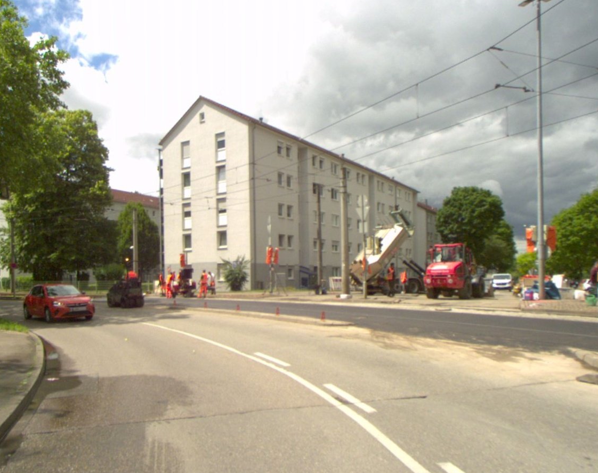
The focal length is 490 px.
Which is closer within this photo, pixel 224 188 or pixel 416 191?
pixel 224 188

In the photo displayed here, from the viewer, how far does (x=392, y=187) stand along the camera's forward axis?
6897 cm

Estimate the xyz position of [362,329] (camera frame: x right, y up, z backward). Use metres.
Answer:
(1.59, -2.52, -13.11)

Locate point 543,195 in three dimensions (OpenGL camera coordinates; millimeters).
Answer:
(9250, 1480, -20734)

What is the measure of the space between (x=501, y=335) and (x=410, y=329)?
233 centimetres

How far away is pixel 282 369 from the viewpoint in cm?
821

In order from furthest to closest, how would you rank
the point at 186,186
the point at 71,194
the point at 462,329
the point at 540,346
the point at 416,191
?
the point at 416,191 → the point at 71,194 → the point at 186,186 → the point at 462,329 → the point at 540,346

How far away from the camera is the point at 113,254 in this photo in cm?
4711

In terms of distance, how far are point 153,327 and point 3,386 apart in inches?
345

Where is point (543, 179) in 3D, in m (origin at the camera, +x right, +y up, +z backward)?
(9.27, 2.10, -20.79)

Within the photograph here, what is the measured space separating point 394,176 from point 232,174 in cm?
3862

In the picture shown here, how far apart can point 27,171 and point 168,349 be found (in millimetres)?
22103

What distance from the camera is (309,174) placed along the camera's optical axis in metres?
48.5

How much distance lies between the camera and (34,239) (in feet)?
151

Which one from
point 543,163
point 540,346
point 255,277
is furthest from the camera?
point 255,277

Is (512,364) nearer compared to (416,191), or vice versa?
(512,364)

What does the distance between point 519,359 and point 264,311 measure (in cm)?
1225

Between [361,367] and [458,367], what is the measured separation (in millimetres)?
1529

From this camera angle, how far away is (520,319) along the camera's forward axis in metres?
15.1

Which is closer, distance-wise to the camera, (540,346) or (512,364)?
(512,364)

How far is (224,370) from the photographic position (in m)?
8.09

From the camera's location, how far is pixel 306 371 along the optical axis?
797 centimetres

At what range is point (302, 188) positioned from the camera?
48.7 m
